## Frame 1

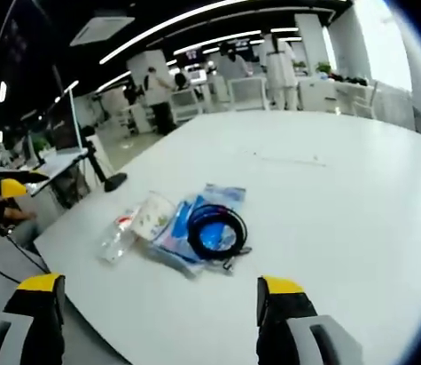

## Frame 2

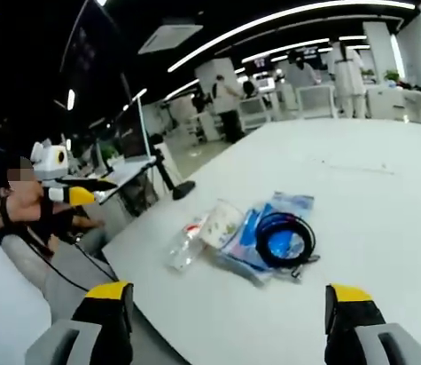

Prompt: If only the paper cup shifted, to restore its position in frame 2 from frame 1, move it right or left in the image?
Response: Right

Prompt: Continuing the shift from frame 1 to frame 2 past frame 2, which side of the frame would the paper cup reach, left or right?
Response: Right

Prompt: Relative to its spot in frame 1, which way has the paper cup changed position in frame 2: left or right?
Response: Right

